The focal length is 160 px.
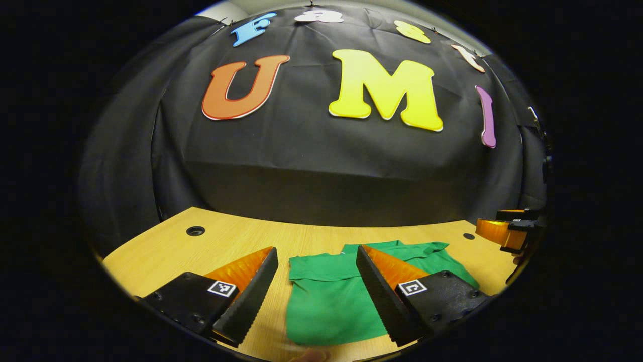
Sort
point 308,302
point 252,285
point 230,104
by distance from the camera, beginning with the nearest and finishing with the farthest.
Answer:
point 252,285, point 308,302, point 230,104

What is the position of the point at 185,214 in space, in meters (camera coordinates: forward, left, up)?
(0.363, 0.425, -0.105)

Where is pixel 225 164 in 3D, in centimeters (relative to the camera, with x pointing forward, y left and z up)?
(39.5, 26.8, 6.8)

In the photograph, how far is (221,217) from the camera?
1.329ft

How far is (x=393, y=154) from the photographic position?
372 millimetres

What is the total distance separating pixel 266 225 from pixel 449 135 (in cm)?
61.2

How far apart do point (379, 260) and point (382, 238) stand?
0.980 ft

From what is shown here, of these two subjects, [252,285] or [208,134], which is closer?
[252,285]

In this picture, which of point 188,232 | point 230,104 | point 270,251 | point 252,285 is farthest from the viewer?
point 230,104

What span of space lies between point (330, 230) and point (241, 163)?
0.32 meters

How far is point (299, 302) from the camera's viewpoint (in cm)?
16.8

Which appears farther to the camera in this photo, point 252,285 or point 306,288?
point 306,288

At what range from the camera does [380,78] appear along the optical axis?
13.13 inches

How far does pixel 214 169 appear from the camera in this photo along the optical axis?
15.73 inches

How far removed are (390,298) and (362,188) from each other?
351 millimetres

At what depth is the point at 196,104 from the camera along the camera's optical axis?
360 mm

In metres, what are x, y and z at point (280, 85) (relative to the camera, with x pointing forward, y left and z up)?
(0.360, 0.112, 0.320)

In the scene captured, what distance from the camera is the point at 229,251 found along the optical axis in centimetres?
26.5

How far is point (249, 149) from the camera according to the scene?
15.23 inches

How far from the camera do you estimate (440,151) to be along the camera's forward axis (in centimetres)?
35.8

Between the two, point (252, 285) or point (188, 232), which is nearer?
point (252, 285)

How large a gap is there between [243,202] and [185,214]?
219 mm

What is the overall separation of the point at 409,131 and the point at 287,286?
471mm
